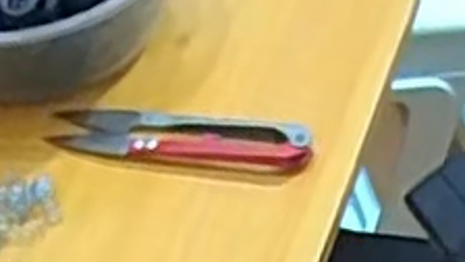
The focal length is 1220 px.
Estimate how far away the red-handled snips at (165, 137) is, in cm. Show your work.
Endpoints: (50, 137), (311, 159)
Real size ≈ 10.0 cm
Size in the image = √((311 − 50)² + (159 − 137)²) = 262 px
Depth = focal length × real size / size in the image = 1220 × 10.0 / 262 = 46.6 cm
